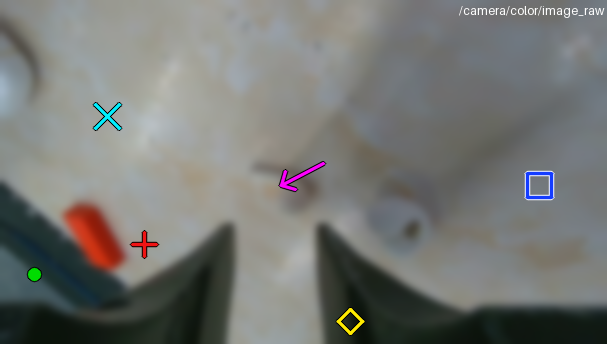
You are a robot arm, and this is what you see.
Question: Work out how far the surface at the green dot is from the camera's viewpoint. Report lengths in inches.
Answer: About 14.9in

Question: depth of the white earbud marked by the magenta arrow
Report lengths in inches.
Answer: About 6.6in

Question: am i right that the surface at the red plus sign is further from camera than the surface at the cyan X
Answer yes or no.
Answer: Yes

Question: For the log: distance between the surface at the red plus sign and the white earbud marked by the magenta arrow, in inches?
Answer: About 5.6in

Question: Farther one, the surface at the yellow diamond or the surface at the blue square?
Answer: The surface at the blue square

